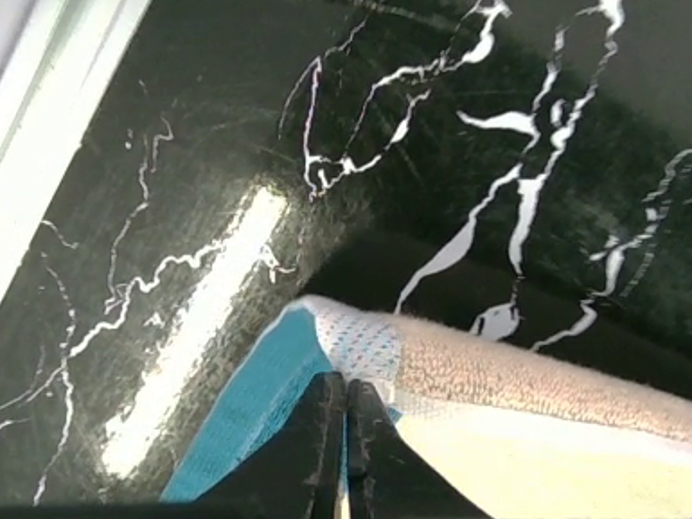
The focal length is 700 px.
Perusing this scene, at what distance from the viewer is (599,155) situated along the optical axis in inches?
8.31

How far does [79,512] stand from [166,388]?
208 millimetres

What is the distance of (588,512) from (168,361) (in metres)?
0.15

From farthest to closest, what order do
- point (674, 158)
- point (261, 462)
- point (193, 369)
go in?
point (193, 369), point (674, 158), point (261, 462)

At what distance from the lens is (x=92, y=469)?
0.24 m

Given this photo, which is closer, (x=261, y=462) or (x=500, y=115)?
(x=261, y=462)

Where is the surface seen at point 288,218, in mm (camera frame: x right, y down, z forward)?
(-18, -13, 221)

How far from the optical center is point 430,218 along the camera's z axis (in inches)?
8.58

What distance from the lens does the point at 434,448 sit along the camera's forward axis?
0.715ft

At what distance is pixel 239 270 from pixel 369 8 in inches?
3.48

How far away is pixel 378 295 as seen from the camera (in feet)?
0.73

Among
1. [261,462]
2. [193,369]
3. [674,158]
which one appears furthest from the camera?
[193,369]

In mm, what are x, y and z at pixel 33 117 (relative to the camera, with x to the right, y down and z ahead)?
(-97, -44, 220)

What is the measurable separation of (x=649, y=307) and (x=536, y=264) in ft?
0.13

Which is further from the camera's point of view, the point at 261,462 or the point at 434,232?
the point at 434,232

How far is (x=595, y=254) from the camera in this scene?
216mm

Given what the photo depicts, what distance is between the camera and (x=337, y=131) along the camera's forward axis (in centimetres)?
21.5

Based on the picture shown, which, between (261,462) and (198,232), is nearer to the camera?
(261,462)

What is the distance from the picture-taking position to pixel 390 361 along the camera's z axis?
0.17 m

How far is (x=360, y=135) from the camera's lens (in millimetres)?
215

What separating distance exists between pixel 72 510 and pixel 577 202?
20.1cm

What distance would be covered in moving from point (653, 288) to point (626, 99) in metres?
0.06

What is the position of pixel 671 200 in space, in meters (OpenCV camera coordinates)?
(0.099, -0.018, 0.212)
